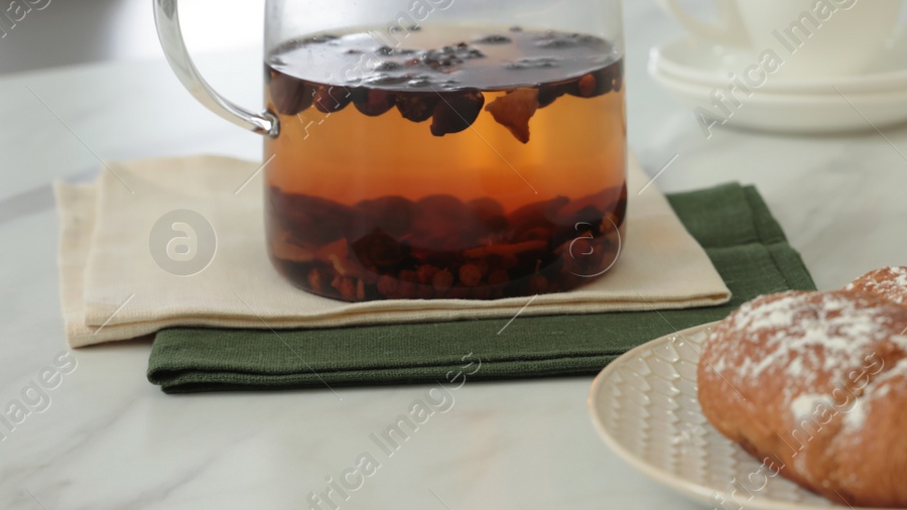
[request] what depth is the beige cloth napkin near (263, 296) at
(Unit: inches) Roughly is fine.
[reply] Estimated at 34 inches.
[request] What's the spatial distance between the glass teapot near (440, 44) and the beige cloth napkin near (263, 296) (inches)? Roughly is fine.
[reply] Around 4 inches, point to point.
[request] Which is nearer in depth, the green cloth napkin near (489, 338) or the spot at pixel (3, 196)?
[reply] The green cloth napkin near (489, 338) is in front.
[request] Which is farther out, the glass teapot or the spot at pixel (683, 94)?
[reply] I think the spot at pixel (683, 94).
